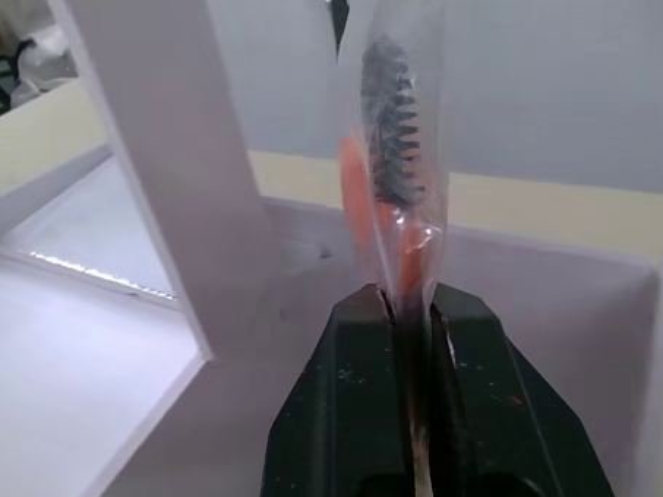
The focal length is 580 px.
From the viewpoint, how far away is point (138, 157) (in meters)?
0.12

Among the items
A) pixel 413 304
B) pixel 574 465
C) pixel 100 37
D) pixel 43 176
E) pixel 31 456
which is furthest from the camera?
pixel 43 176

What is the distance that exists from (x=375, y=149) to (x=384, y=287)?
2.3 centimetres

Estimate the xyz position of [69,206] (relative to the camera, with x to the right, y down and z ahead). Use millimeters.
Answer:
(-121, -19, 270)

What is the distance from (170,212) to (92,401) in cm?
7.6

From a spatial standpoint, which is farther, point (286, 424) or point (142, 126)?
point (142, 126)

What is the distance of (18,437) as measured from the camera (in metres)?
0.17

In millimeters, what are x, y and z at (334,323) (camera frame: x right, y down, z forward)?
(0, 10, 74)

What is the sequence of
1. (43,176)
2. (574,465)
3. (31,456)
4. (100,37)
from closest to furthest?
(574,465) → (100,37) → (31,456) → (43,176)

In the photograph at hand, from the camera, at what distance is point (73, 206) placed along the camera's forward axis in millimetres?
269

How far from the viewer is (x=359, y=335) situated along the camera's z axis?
7.2 cm

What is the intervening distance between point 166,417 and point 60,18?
91 mm

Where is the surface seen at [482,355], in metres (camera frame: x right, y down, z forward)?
(0.018, 0.013, 0.069)

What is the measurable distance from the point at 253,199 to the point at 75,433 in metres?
0.08

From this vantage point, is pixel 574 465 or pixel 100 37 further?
pixel 100 37

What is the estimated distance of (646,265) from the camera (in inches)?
6.23

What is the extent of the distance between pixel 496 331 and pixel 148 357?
0.449ft

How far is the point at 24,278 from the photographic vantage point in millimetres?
234

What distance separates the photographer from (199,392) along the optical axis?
15.1cm

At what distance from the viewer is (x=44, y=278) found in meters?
0.23

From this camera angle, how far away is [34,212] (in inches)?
10.72

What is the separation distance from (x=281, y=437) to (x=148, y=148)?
0.255 ft
